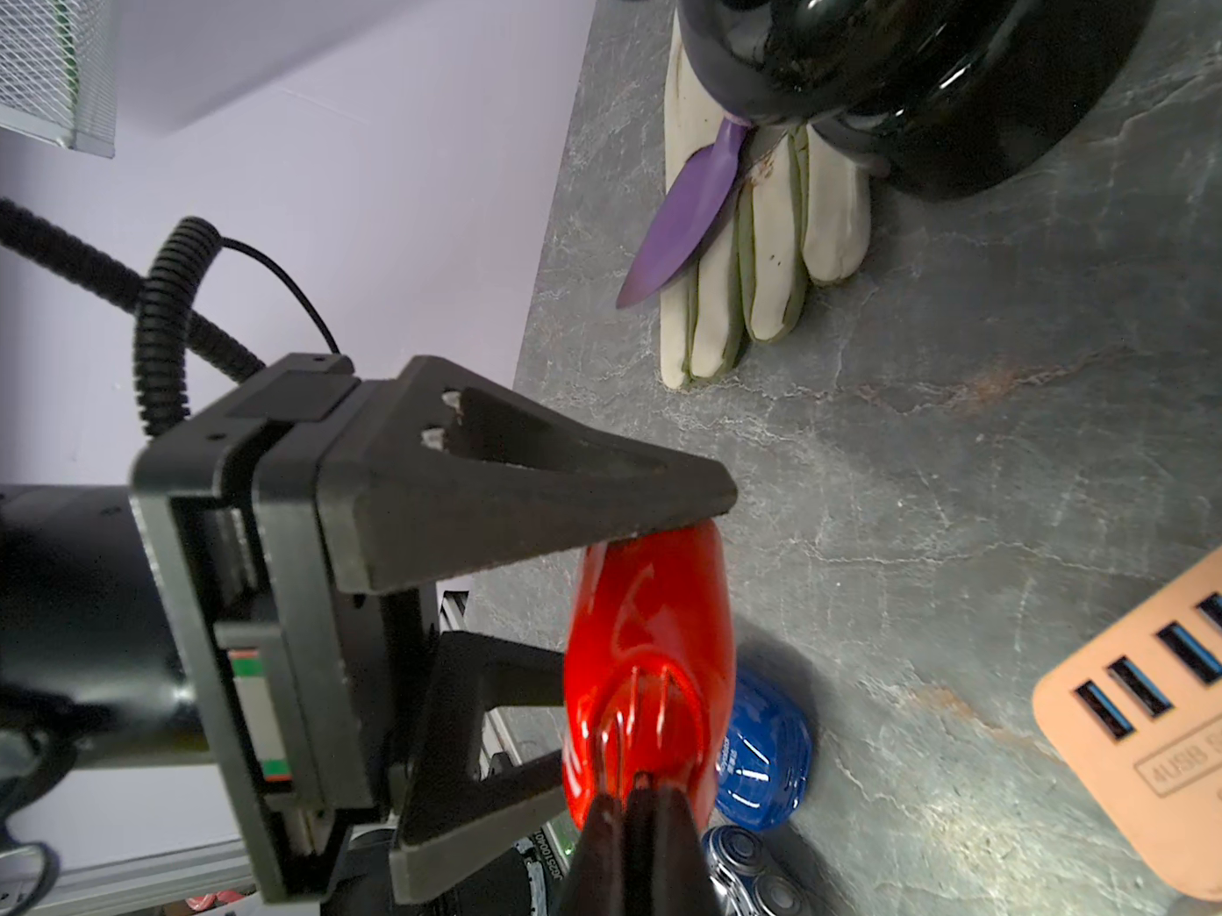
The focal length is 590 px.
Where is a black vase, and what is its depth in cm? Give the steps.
Location: (942, 81)
Opposite edges: (709, 91), (1103, 91)
Apparent size = 1103 − 709 = 394 px
Physical size ≈ 11.6 cm
Distance from the camera = focal length × physical size ÷ apparent size = 590 × 11.6 ÷ 394 = 17.4 cm
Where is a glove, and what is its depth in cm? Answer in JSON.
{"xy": [790, 231], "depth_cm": 26.5}
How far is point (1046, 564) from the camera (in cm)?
17.8
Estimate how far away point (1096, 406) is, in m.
0.171
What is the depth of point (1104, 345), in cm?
17.0
